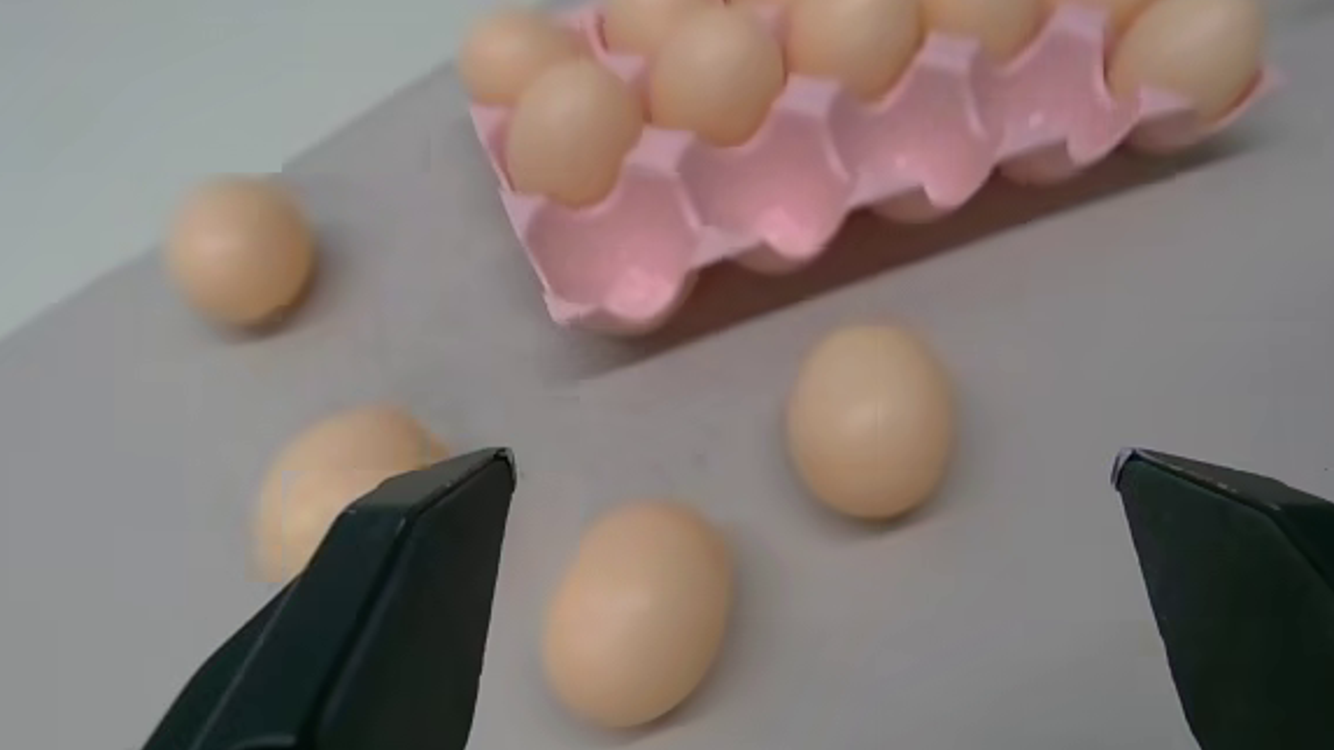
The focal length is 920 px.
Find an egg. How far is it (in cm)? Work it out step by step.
Location: (639, 618)
Edges: (587, 720), (693, 510)
Apparent span = √((693 − 587)² + (720 − 510)²) = 235 px
Real span ≈ 4.7 cm
Distance = focal length × real span ÷ apparent span = 920 × 4.7 ÷ 235 = 18.4 cm
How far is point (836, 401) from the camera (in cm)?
19.8
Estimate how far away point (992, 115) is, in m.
0.266
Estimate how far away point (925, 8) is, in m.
0.275
